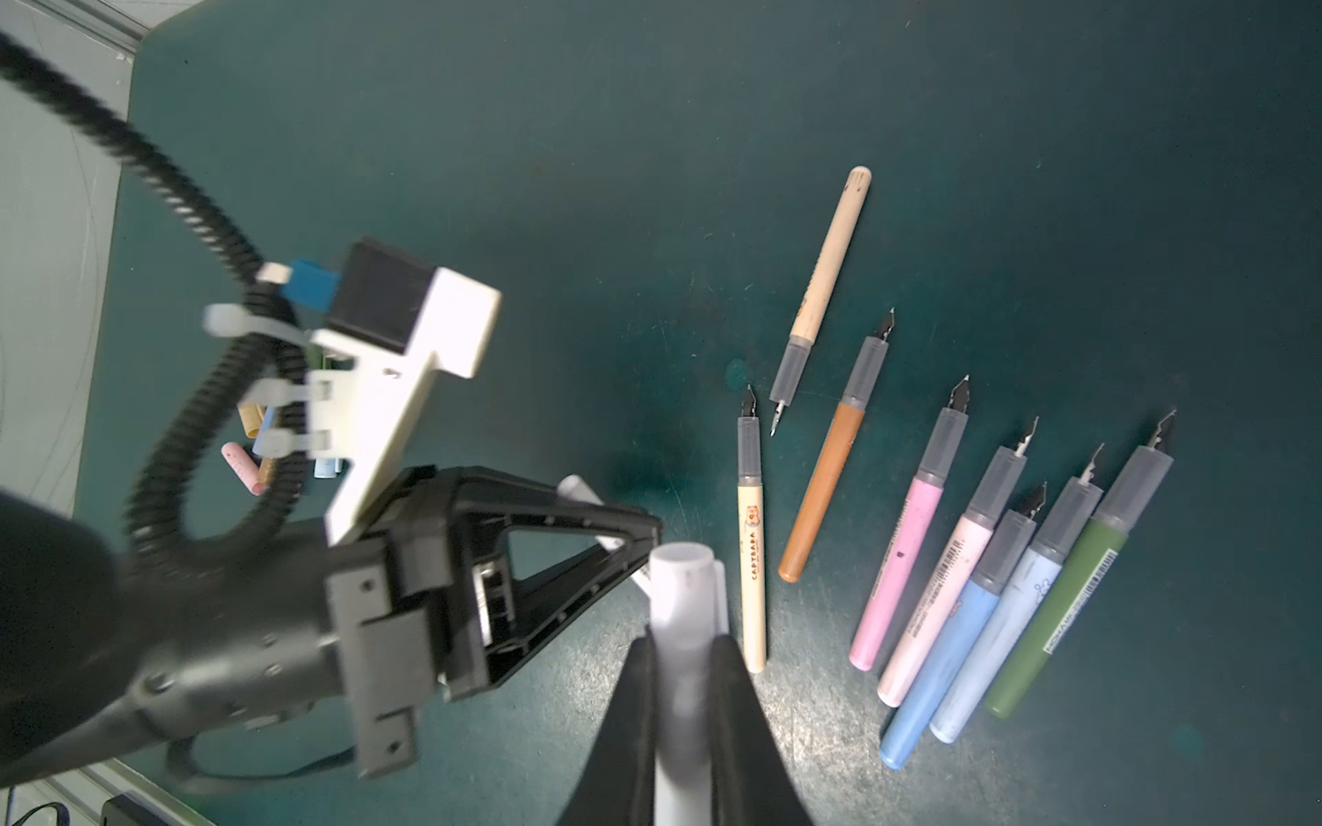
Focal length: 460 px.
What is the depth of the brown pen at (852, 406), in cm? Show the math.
True size ≈ 12.4 cm
Edges: (784, 579), (890, 312)
Size in the image = √((890 - 784)² + (579 - 312)²) = 287 px
Distance = focal length · true size / size in the image = 460 · 12.4 / 287 = 19.9 cm
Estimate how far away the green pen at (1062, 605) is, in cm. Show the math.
True size ≈ 12.5 cm
Edges: (997, 716), (1173, 419)
Size in the image = √((1173 - 997)² + (716 - 419)²) = 345 px
Distance = focal length · true size / size in the image = 460 · 12.5 / 345 = 16.7 cm
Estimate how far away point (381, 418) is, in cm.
15.0
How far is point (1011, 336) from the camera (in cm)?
19.5
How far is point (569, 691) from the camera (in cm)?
25.7
